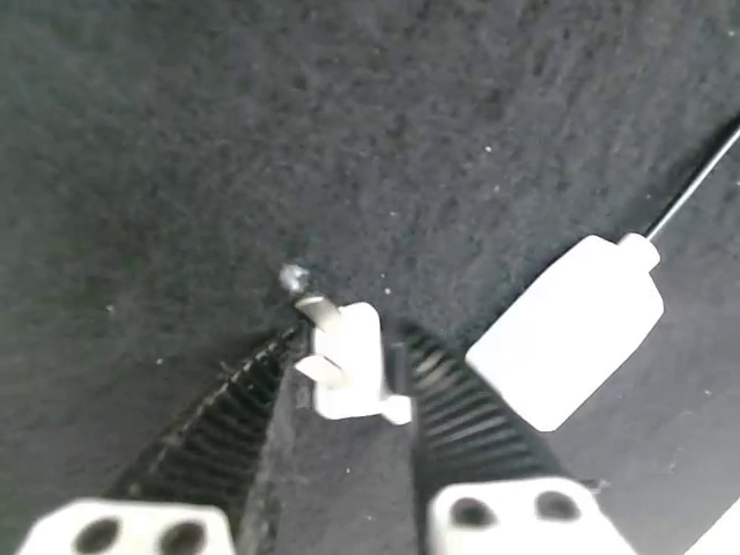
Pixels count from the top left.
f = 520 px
* **lens-to-point x=493, y=431 distance:** 9 centimeters
* **point x=563, y=362 depth (from camera):** 14 centimeters
* **point x=634, y=293 distance to camera:** 14 centimeters
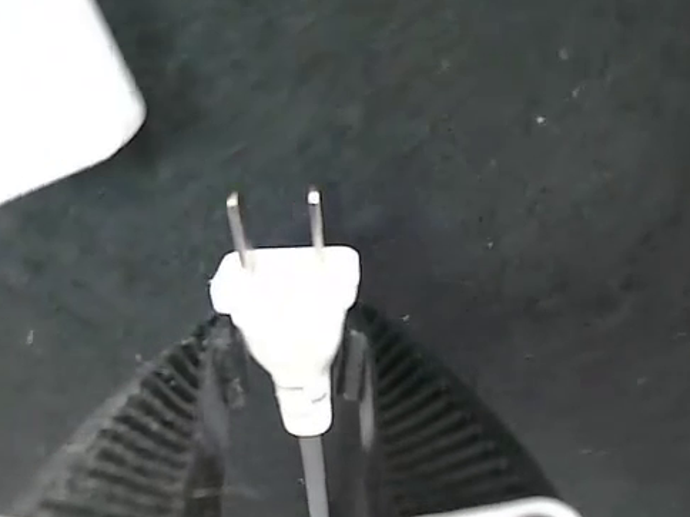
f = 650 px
* **lens-to-point x=79, y=312 distance:** 14 centimeters
* **the two-prong plug seen at x=287, y=298 depth (from camera):** 12 centimeters
* **point x=154, y=126 distance to camera:** 12 centimeters
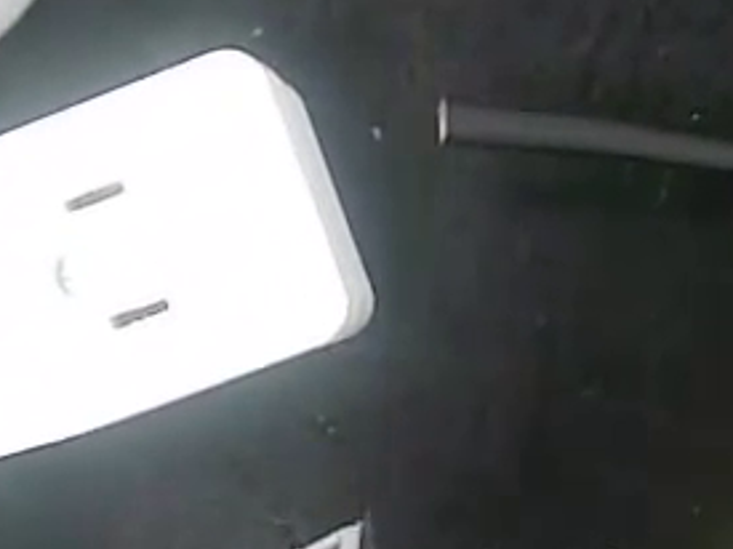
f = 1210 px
* **lens-to-white outlet socket seen at x=81, y=254 distance:** 12 centimeters
* **point x=219, y=390 depth (from camera):** 14 centimeters
* **point x=347, y=22 distance to camera:** 15 centimeters
